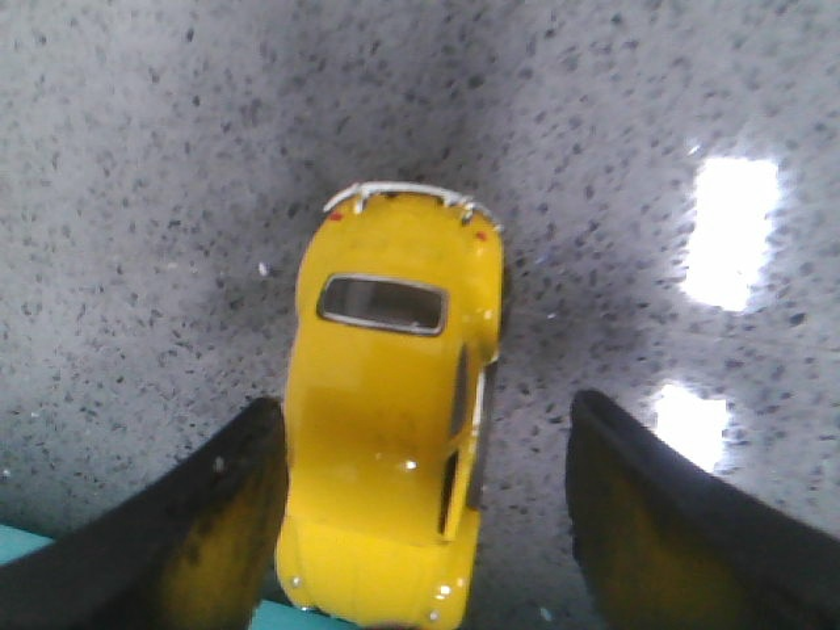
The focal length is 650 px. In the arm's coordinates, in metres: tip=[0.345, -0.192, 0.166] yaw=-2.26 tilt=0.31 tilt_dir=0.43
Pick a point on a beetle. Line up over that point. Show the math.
Beetle: pixel (394, 407)
Where the gripper would land: (421, 466)
Offset right in the picture: about -0.006 m
Offset up in the picture: about 0.011 m
Picture right, in the arm's axes = (cos(yaw), sin(yaw)) = (cos(-2.26), sin(-2.26)) = (-0.636, -0.772)
Picture up, in the arm's axes = (-sin(yaw), cos(yaw)) = (0.772, -0.636)
Move = offset right * picture right + offset up * picture up = -0.006 * (-0.636, -0.772) + 0.011 * (0.772, -0.636) = (0.012, -0.002) m
Target = tip + move = (0.345, -0.192) + (0.012, -0.002) = (0.357, -0.194) m
Distance to move = sqrt(0.012^2 + (-0.002)^2) = 0.012 m
Lined up already (within 0.02 m)? 0.012 < 0.02, so yes
